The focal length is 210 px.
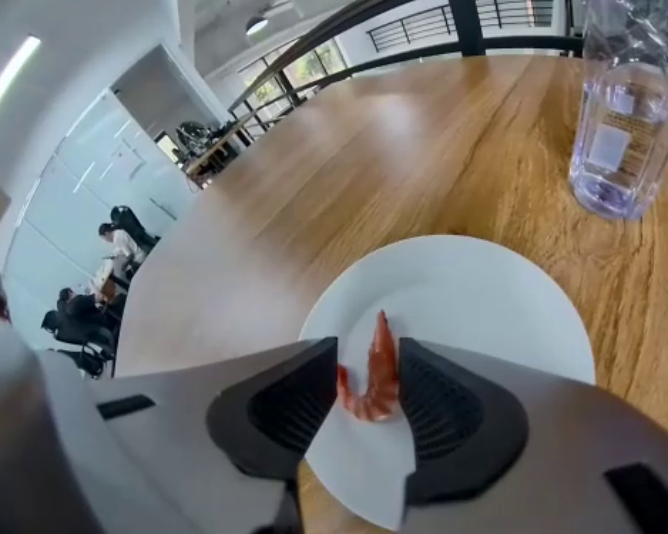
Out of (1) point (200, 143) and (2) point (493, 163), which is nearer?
(2) point (493, 163)

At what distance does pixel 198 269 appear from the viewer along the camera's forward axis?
30.5cm

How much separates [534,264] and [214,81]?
243.26 inches

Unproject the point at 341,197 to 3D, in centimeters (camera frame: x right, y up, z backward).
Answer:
(0.6, 6.8, -20.3)

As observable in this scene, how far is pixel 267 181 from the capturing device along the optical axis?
1.119 ft

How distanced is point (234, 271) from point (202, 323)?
67mm

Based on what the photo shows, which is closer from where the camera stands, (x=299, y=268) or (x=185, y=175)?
(x=299, y=268)

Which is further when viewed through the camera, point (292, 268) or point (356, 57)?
point (356, 57)

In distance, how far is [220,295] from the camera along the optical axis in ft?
0.763

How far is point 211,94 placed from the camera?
7.039ft

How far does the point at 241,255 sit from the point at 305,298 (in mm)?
130

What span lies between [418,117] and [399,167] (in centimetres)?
10.4

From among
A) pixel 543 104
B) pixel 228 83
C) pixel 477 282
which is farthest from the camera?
pixel 228 83

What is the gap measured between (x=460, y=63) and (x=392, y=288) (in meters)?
0.457

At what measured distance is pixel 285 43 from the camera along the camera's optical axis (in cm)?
374.2

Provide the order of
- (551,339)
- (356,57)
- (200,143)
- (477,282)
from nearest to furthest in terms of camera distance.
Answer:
(551,339) < (477,282) < (200,143) < (356,57)

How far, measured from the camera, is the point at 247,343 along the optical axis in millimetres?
171

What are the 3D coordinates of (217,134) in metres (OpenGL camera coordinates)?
(-1.189, 1.242, -1.781)

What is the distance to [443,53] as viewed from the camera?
36.5cm

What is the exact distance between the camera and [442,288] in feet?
0.333

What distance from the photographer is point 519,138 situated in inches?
4.67

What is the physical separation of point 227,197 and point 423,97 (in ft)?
1.355

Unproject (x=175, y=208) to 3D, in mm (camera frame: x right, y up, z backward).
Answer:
(-2284, 754, -2726)
